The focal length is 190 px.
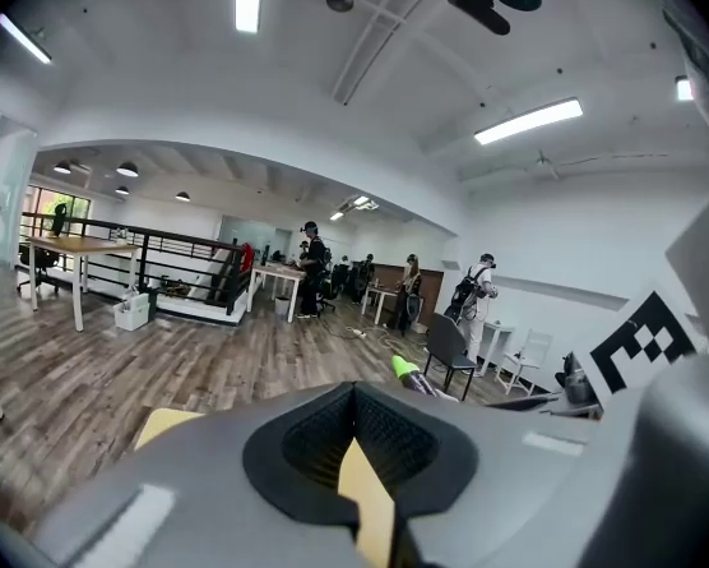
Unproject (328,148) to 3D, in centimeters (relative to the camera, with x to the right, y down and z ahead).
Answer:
(-37.4, -194.1, 243.5)

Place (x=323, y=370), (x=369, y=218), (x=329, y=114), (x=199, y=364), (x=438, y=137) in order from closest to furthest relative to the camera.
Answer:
(x=199, y=364)
(x=323, y=370)
(x=329, y=114)
(x=438, y=137)
(x=369, y=218)

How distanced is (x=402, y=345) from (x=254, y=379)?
2.437m

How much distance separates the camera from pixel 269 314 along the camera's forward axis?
10.061 ft

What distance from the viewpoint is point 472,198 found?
356.6 centimetres

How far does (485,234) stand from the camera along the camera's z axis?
324.1 centimetres

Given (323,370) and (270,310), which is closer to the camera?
(323,370)

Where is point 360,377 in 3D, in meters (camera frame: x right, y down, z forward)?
(0.058, 0.946, 1.828)

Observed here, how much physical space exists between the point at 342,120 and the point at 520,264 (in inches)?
143.01

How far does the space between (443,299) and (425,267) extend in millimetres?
1119

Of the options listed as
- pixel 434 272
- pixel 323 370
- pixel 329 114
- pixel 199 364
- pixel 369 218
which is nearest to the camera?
pixel 199 364

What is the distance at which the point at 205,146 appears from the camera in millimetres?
1796

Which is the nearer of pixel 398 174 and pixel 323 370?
pixel 323 370

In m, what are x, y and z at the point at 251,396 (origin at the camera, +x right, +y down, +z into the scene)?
(-0.728, 0.791, 1.146)

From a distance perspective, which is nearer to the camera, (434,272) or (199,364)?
(199,364)

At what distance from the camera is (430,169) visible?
3156 mm

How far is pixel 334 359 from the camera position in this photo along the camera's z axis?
2088 mm

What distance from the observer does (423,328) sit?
14.062 feet

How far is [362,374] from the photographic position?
1.883 m

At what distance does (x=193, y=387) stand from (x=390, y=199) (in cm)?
330.5

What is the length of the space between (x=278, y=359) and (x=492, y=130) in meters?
3.406

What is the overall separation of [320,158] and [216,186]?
4.505m

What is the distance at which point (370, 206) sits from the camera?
16.720ft
